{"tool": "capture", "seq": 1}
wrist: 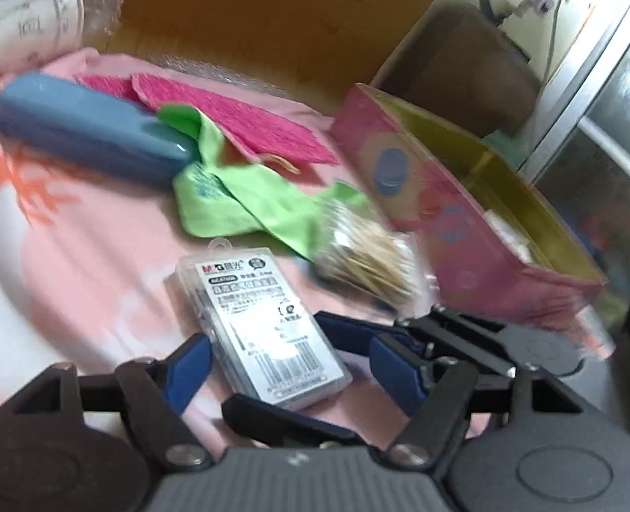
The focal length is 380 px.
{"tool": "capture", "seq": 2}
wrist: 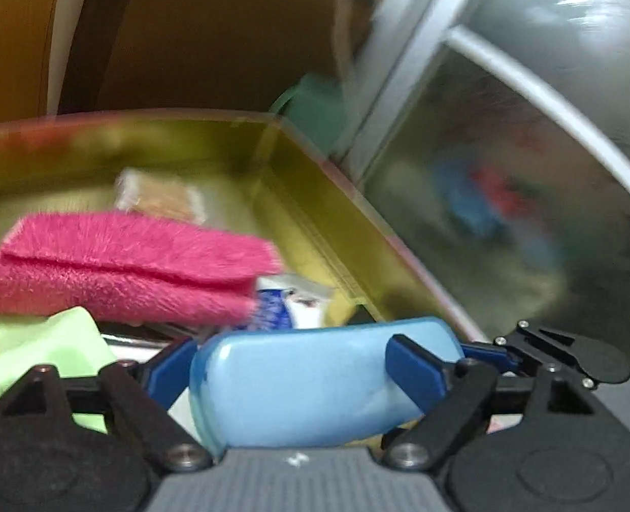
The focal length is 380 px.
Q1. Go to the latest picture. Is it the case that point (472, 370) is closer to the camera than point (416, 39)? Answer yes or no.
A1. yes

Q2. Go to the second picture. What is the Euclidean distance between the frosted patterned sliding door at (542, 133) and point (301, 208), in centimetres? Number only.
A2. 31.8

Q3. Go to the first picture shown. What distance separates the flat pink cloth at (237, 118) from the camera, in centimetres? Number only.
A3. 29.0

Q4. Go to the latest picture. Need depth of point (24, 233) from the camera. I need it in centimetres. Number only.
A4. 18.4

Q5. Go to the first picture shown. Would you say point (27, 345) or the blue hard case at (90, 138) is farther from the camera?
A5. blue hard case at (90, 138)

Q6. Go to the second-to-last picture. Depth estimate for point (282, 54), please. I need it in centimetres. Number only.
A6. 40.7

